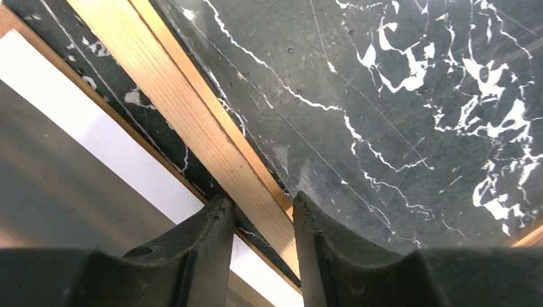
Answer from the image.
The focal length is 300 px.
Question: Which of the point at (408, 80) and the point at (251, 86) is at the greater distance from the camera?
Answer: the point at (408, 80)

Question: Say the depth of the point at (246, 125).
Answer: 13.8 cm

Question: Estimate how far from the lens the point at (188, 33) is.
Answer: 11.7 cm

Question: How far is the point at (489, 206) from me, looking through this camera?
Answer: 21.1 cm

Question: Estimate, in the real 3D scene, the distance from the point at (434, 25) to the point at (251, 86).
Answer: 9.4 cm

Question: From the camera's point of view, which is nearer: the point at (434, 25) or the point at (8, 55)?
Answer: the point at (8, 55)

